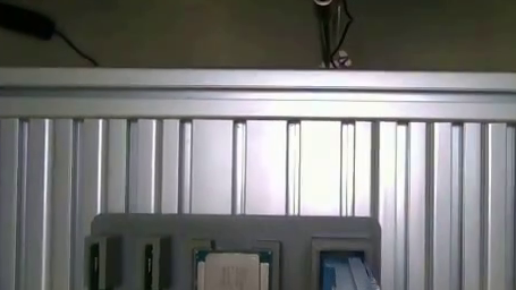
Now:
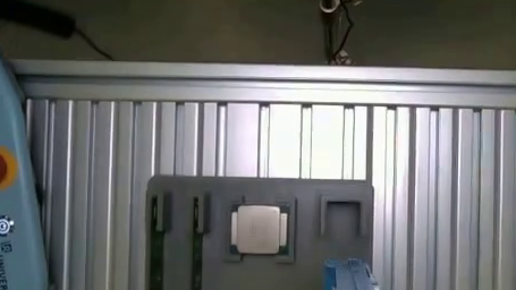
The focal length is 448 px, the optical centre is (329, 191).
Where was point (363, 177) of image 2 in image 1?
[367, 212]
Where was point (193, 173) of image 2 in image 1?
[150, 210]
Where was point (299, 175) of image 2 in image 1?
[286, 210]
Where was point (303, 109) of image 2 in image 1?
[289, 126]
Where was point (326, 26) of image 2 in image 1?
[321, 22]
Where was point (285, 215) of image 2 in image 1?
[266, 265]
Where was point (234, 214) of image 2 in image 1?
[200, 264]
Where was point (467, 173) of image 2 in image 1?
[501, 206]
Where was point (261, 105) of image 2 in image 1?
[236, 122]
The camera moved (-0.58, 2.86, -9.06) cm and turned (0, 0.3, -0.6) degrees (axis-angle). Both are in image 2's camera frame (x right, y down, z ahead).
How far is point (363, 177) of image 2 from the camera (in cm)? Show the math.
Same point in image 1: (367, 212)
Lens distortion: small
Corrected for the turn = (367, 212) rotated by (0, -0.3, 0.6) degrees = (364, 212)
Shift in y = 212 − 177 = 35 px
Pixels from centre = 212 − 191 = 21 px
Depth = (focal length × move down − pixels from centre × move ahead) ÷ shift = (448 × 2.86 − 21 × (-9.06)) ÷ 35 = (1281.28 − (-190.26)) ÷ 35 = 1471.54 ÷ 35 = 42.0 cm
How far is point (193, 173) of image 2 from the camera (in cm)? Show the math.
Same point in image 1: (150, 210)
Lens distortion: small
Corrected for the turn = (150, 210) rotated by (0, -0.3, 0.6) degrees = (147, 208)
Shift in x = 147 − 193 = -46 px
Pixels from centre = 147 − 329 = -182 px
Depth = (focal length × move right − pixels from centre × move ahead) ÷ shift = (448 × (-0.58) − (-182) × (-9.06)) ÷ (-46) = (-259.84 − 1648.92) ÷ (-46) = -1908.76 ÷ (-46) = 41.5 cm
